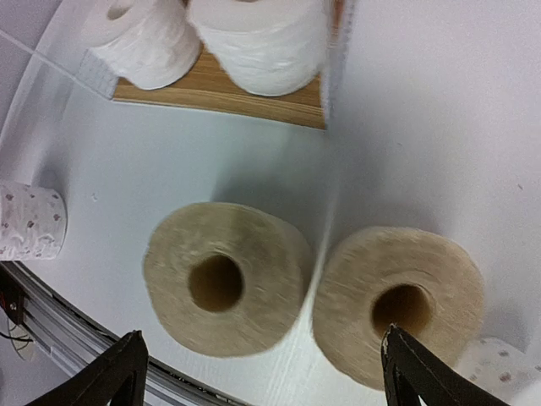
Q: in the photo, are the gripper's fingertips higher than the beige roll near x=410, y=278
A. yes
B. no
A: B
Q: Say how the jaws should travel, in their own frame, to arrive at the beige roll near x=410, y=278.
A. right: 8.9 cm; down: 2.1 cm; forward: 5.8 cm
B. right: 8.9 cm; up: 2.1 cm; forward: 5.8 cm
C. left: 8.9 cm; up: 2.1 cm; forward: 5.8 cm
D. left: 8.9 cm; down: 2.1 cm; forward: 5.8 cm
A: A
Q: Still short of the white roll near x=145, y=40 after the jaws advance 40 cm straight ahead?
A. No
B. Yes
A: A
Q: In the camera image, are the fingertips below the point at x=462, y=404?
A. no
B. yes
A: A
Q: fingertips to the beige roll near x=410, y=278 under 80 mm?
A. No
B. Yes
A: A
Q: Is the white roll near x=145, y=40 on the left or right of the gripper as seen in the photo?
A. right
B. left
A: B
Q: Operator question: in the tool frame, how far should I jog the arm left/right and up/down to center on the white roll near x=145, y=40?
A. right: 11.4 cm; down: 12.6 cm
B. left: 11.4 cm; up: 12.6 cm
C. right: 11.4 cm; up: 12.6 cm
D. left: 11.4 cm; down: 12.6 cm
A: B
